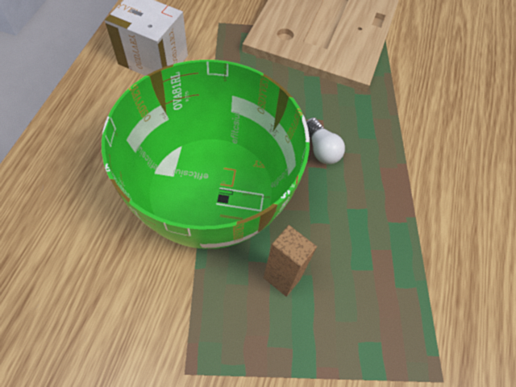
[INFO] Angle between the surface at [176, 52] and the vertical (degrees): 0
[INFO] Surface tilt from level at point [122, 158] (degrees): 79
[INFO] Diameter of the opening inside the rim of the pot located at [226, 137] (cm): 16
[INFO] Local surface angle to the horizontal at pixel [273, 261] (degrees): 90
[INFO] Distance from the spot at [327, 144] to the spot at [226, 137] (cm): 10
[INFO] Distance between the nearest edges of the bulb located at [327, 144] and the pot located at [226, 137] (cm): 4
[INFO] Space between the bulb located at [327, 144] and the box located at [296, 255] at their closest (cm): 11
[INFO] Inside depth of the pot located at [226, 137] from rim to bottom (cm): 9
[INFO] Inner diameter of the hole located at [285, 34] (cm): 2
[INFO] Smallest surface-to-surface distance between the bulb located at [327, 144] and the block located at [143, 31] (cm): 17
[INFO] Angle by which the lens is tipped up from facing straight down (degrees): 28
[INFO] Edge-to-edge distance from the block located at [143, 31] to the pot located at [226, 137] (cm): 7
